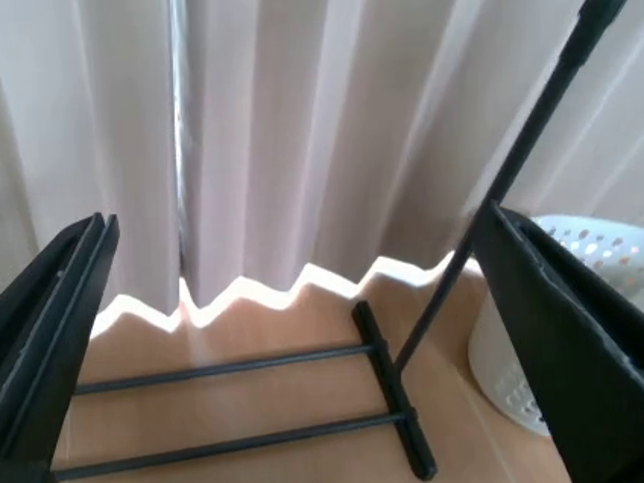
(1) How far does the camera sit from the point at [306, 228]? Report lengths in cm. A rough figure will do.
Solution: Its depth is about 106cm.
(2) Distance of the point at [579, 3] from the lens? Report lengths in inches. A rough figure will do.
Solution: About 33in.
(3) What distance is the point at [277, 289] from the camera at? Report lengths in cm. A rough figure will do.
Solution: Close to 117cm.
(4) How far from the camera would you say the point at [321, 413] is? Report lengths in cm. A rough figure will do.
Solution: Roughly 102cm.
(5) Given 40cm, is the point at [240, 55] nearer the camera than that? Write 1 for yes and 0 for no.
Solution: 0
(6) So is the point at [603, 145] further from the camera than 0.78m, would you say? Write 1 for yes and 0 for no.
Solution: 1
